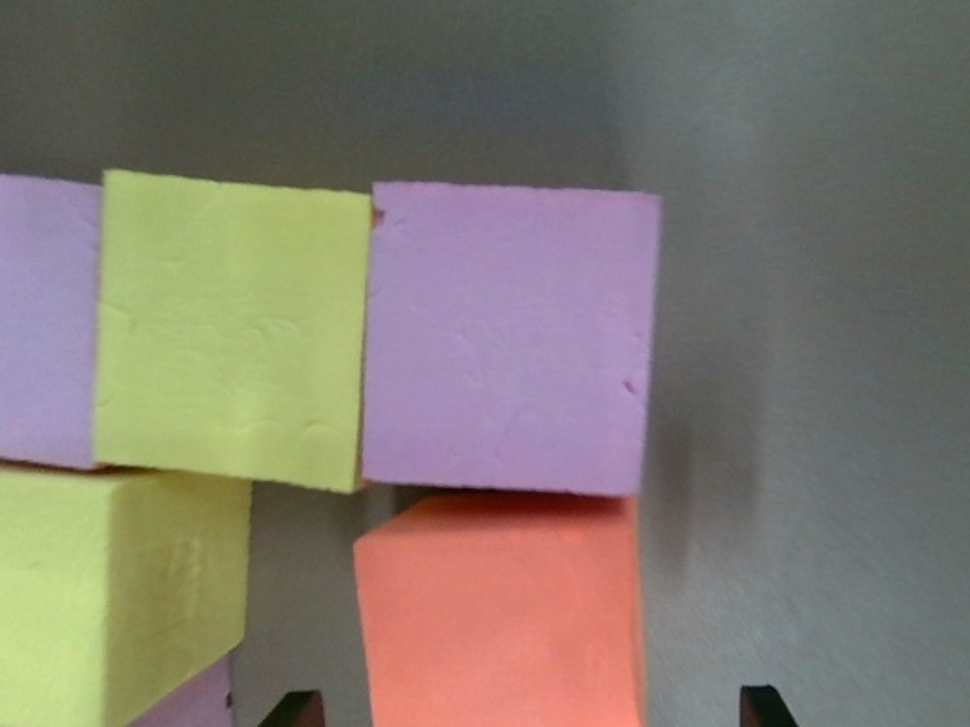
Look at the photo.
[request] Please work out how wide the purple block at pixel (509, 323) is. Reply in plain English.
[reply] The width of the purple block at pixel (509, 323) is 5.9 centimeters.
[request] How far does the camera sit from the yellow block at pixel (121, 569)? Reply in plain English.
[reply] Along the camera's viewing axis, the yellow block at pixel (121, 569) is 15.9 centimeters out.
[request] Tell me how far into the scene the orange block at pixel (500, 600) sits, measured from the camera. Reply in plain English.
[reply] The orange block at pixel (500, 600) has a depth from the camera of 14.7 centimeters.
